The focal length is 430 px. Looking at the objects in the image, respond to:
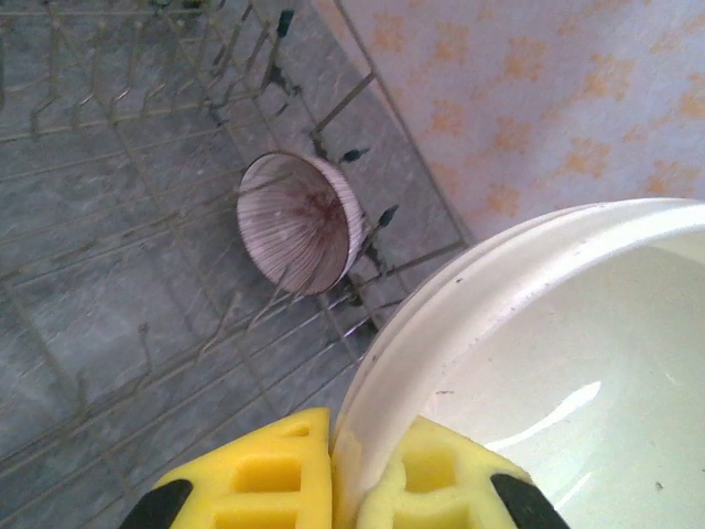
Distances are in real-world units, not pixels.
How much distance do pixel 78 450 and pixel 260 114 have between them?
1.128ft

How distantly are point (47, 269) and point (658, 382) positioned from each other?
0.352 metres

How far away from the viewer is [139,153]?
0.368 metres

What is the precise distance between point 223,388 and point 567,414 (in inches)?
11.18

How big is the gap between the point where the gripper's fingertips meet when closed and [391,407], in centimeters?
3.3

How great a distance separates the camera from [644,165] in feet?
1.646

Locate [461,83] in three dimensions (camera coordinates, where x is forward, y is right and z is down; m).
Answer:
(0.572, 0.151, -0.242)

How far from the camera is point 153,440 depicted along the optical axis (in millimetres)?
310

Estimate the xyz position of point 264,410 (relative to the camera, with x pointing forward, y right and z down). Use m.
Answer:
(0.365, -0.069, 0.122)

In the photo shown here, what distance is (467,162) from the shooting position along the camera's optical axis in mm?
627

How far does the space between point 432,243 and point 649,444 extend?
44.5 cm

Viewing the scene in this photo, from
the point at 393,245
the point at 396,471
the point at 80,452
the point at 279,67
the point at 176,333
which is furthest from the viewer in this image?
the point at 393,245

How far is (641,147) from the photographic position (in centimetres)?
49.5

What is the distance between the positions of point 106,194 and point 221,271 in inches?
4.30

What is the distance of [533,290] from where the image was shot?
0.064m

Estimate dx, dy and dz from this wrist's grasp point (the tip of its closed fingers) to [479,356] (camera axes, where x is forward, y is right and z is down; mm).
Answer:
(17, 33, -11)

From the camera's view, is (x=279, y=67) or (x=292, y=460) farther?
(x=279, y=67)

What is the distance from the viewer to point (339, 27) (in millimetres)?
603

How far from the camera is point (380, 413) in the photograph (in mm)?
66

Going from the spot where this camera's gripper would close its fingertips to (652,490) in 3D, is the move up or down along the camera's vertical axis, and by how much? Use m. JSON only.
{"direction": "down", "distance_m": 0.030}

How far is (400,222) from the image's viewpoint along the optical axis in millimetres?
537

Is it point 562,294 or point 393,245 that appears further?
point 393,245

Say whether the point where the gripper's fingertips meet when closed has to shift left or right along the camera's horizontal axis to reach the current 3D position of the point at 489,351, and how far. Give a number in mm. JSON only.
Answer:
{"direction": "right", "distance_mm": 35}

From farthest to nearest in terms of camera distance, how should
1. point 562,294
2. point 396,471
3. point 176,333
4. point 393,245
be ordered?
point 393,245 > point 176,333 > point 562,294 > point 396,471

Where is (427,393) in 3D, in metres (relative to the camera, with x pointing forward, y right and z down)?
(0.063, 0.012, 0.019)

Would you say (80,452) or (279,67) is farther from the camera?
(279,67)

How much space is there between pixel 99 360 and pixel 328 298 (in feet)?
0.682
